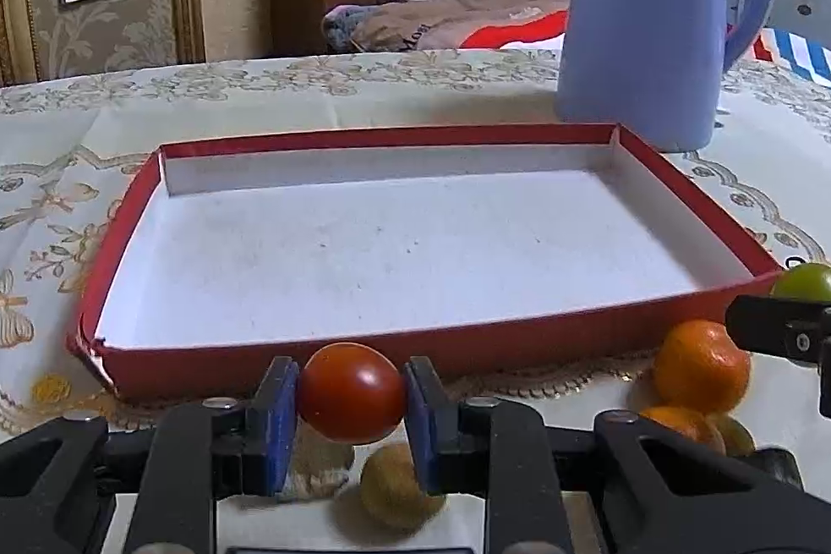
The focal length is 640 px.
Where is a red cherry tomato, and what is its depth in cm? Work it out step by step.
Pixel: (348, 392)
Edges: (350, 342), (350, 443)
Apparent size = 443 - 342 = 101 px
Real size ≈ 2.3 cm
Distance from the camera = focal length * real size / apparent size = 640 * 2.3 / 101 = 14.6 cm
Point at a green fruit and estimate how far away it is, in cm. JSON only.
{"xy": [818, 282], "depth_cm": 16.4}
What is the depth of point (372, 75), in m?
0.635
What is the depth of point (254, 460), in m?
0.098
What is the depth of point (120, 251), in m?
0.304
